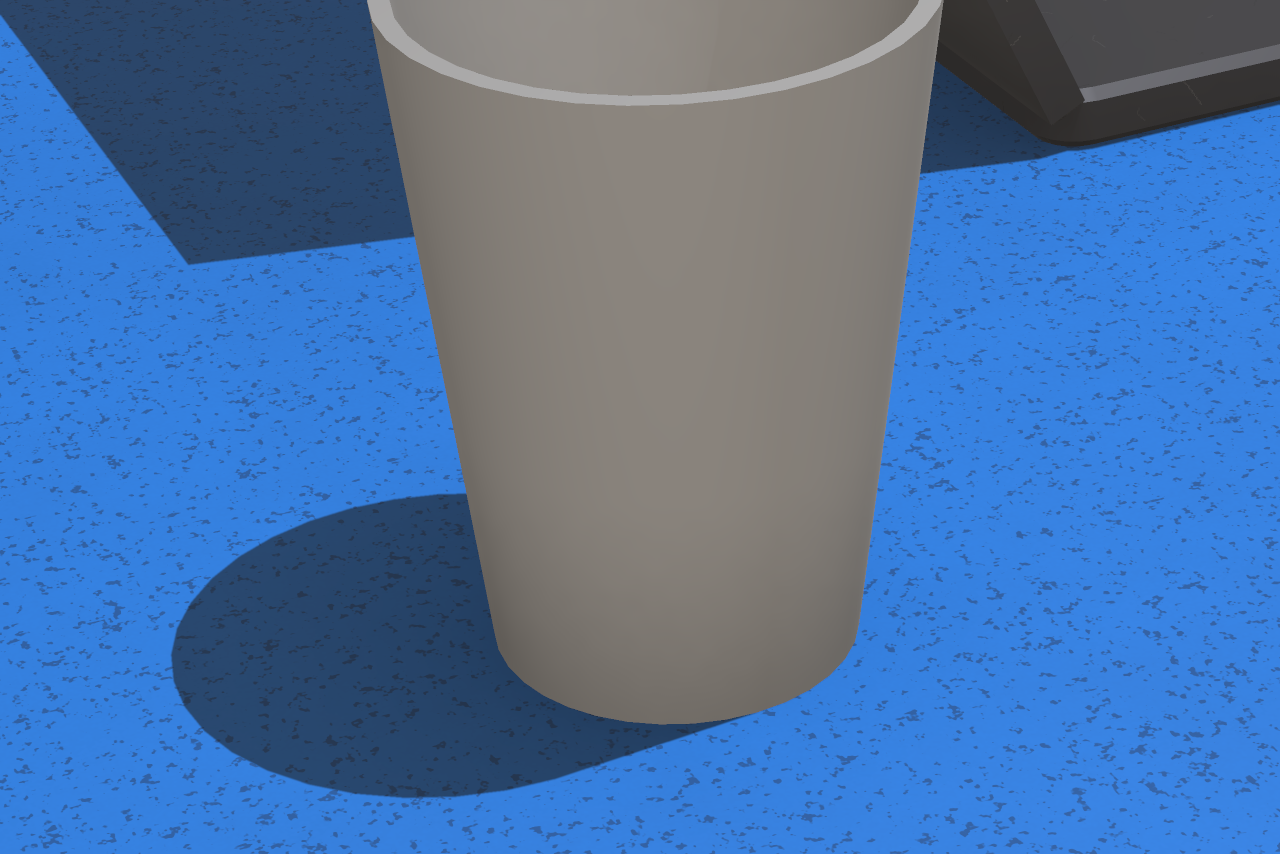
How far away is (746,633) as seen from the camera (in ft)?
1.634

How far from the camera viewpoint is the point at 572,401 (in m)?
0.475

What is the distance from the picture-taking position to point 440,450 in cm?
57.5

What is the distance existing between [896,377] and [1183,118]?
0.111 meters

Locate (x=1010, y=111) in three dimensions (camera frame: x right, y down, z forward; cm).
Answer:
(7.1, -6.0, 67.3)

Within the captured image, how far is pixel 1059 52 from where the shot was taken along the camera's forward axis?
65.1 centimetres

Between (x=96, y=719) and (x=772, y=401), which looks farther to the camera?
(x=96, y=719)

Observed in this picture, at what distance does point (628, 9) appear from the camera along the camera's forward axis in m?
0.516

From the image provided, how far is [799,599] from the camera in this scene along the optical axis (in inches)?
19.67

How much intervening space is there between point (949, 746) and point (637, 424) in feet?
0.224

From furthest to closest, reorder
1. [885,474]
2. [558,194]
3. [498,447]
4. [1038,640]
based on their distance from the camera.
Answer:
[885,474], [1038,640], [498,447], [558,194]

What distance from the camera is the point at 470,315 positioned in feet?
1.568

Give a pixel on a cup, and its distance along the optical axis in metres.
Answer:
(665,322), 0.464 metres

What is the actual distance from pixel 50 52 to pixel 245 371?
146mm

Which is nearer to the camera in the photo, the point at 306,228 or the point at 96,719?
the point at 96,719

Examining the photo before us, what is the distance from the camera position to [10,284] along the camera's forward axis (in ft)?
2.070

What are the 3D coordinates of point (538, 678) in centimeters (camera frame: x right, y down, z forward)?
(-1.5, 3.7, 51.2)

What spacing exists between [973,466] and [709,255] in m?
0.119
